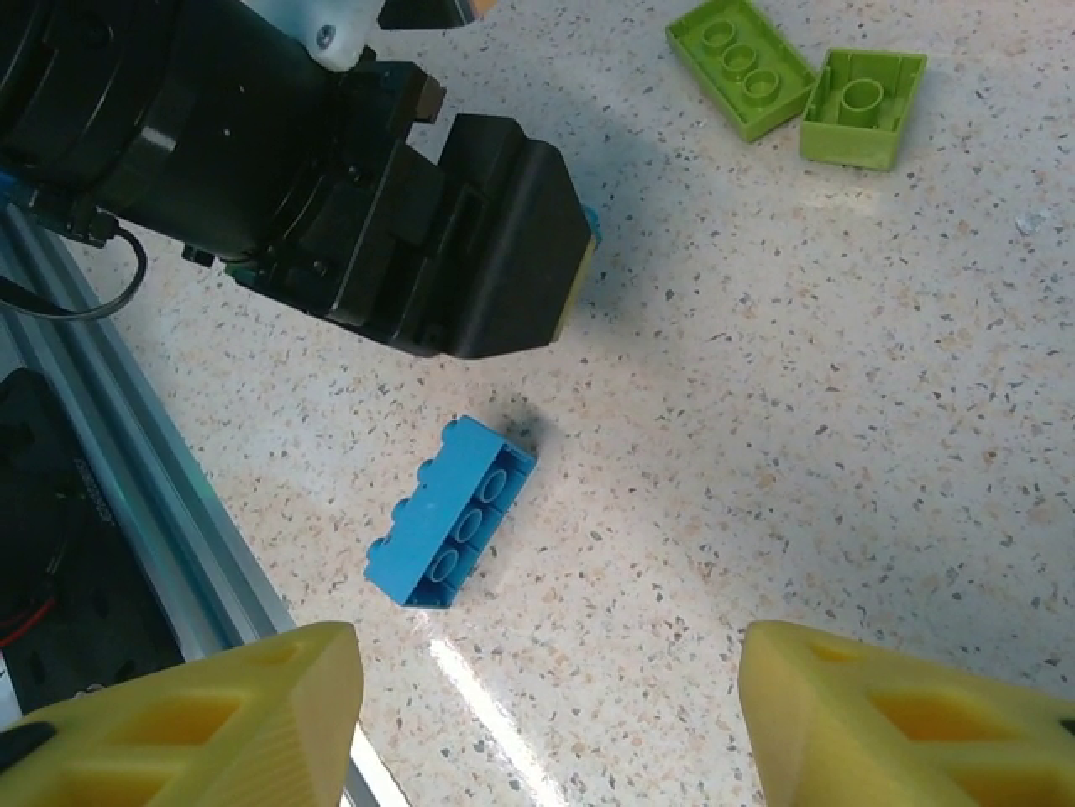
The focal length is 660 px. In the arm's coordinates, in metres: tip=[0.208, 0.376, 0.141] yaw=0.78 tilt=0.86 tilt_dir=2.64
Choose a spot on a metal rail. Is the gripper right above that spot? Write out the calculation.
Metal rail: pixel (101, 387)
Going straight down, the gripper lands at: (678, 653)
Offset right in the picture ≈ -0.284 m
Offset up in the picture ≈ 0.131 m
Picture right, in the arm's axes = (cos(yaw), sin(yaw)) = (cos(0.78), sin(0.78)) = (0.711, 0.703)
Picture up, in the arm's axes = (-sin(yaw), cos(yaw)) = (-0.703, 0.711)
Move = offset right × picture right + offset up × picture up = -0.284 × (0.711, 0.703) + 0.131 × (-0.703, 0.711) = (-0.294, -0.107) m
Target = tip + move = (0.208, 0.376) + (-0.294, -0.107) = (-0.086, 0.269) m
Length of the move = √((-0.294)² + (-0.107)²) = 0.313 m
Lined up (within 0.02 m)? 0.313 ≥ 0.02, so no
